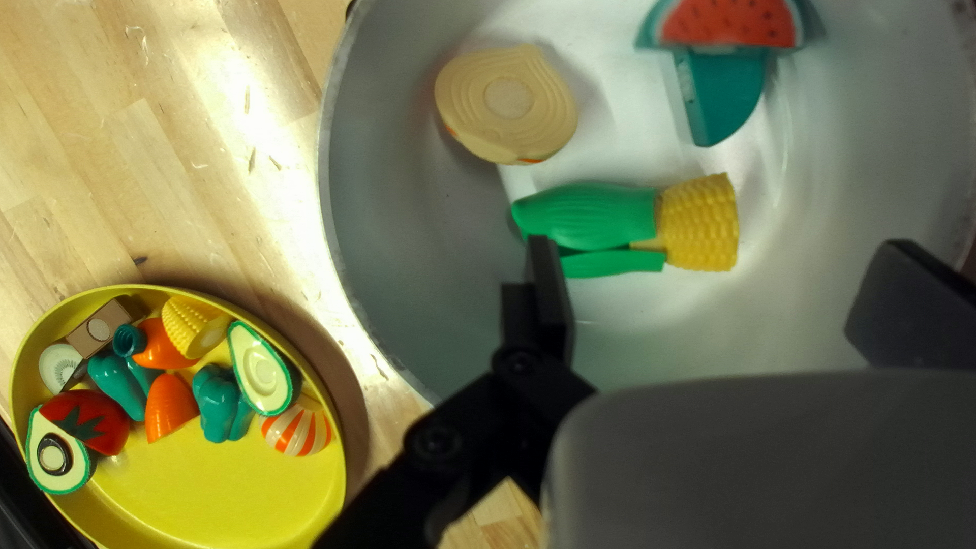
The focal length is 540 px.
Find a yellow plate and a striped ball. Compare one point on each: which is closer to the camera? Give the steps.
Yellow plate: at (188, 492), depth: about 42.3 cm
Striped ball: at (296, 431), depth: about 36.2 cm
Compare the depths: 36.2 < 42.3
Answer: striped ball
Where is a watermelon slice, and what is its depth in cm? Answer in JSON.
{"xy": [757, 23], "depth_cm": 18.2}
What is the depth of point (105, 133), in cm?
34.1
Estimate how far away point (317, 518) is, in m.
0.410
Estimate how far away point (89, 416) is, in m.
0.368
